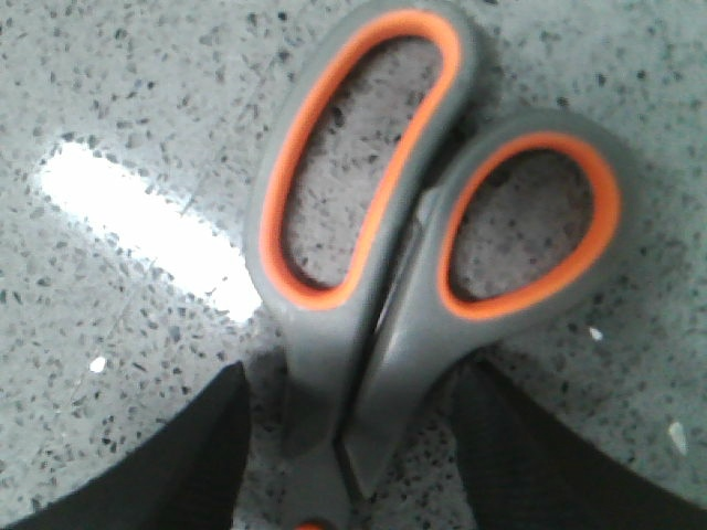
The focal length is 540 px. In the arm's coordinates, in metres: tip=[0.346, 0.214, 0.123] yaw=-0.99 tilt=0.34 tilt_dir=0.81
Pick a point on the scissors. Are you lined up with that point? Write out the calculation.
Scissors: pixel (365, 363)
Spot straight below the gripper: (360, 400)
Error right in the picture ≈ 0.001 m
Error up in the picture ≈ 0.009 m
Picture right, in the arm's axes = (cos(yaw), sin(yaw)) = (cos(-0.99), sin(-0.99)) = (0.549, -0.836)
Picture up, in the arm's axes = (-sin(yaw), cos(yaw)) = (0.836, 0.549)
Move = error right × picture right + error up × picture up = 0.001 × (0.549, -0.836) + 0.009 × (0.836, 0.549) = (0.008, 0.004) m
Target = tip + move = (0.346, 0.214) + (0.008, 0.004) = (0.354, 0.218) m
Length of the move = √(0.008² + 0.004²) = 0.009 m
Lined up (within 0.02 m)? 0.009 < 0.02, so yes
